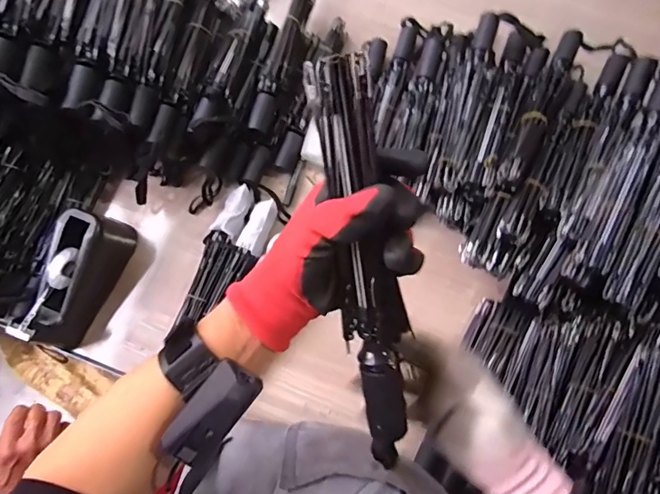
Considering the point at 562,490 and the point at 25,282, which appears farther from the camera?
the point at 25,282

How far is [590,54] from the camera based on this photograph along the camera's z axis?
0.75 m

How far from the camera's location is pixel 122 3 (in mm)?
610

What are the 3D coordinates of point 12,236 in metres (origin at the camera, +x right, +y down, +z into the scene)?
(-0.476, -0.015, 0.678)

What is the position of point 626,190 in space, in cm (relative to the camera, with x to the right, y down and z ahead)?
(37.6, -7.2, 57.4)

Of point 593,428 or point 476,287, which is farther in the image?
point 476,287

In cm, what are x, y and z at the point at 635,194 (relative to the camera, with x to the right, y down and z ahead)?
(38.3, -6.6, 56.6)

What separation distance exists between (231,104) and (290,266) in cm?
47.2

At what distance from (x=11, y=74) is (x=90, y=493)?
0.50 m

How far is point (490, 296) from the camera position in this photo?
700mm

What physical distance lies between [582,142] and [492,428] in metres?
0.48

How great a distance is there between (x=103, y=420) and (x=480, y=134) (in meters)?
0.59

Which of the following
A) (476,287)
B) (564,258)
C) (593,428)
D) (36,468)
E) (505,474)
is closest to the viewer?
(36,468)

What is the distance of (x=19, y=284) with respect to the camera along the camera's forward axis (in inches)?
26.28

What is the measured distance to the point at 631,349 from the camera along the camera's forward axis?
1.889 ft

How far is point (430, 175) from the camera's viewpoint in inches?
26.63

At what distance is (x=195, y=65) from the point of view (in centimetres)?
67.2

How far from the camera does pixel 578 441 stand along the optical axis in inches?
21.71

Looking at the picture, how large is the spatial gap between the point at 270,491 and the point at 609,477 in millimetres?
392

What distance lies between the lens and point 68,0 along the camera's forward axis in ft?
1.93

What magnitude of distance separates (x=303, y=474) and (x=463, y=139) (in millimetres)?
500

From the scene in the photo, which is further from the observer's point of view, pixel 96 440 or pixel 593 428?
pixel 593 428

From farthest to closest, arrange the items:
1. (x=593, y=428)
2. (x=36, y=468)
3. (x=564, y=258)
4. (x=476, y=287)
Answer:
(x=476, y=287), (x=564, y=258), (x=593, y=428), (x=36, y=468)
